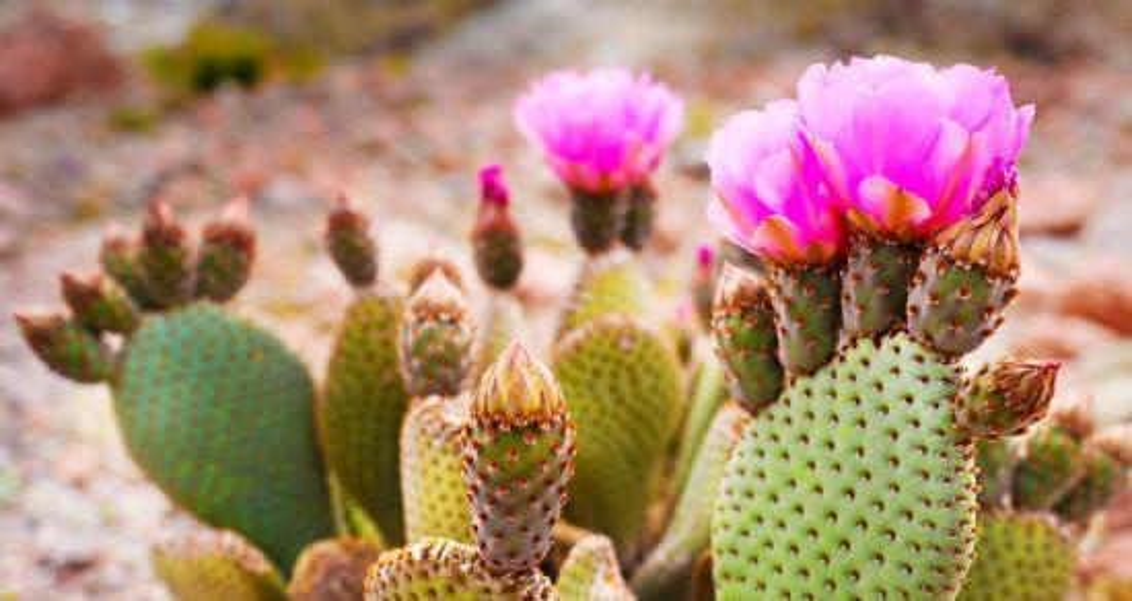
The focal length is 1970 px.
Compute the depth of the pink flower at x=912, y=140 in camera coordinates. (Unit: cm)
57.6 centimetres from the camera.
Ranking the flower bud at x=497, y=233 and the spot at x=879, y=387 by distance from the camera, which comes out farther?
The flower bud at x=497, y=233 is more distant.
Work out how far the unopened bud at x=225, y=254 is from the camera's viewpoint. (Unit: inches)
30.7 inches, roughly.
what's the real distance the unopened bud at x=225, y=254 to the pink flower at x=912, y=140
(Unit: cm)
It comes to 31.2 centimetres.
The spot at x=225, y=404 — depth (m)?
That's 0.783 metres.
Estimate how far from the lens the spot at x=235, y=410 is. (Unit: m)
The depth is 0.785 metres.
